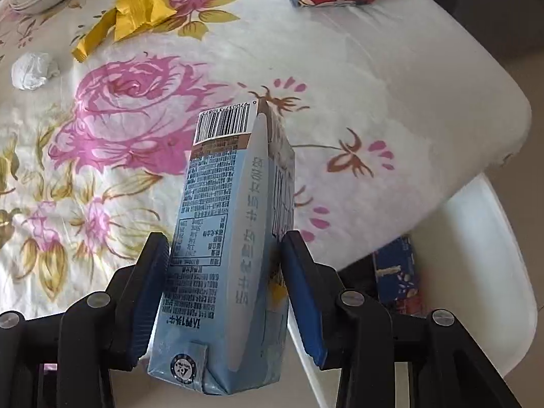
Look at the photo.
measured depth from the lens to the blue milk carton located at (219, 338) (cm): 8.7
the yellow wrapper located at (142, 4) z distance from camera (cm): 29.6
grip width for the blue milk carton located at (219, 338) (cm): 4.0
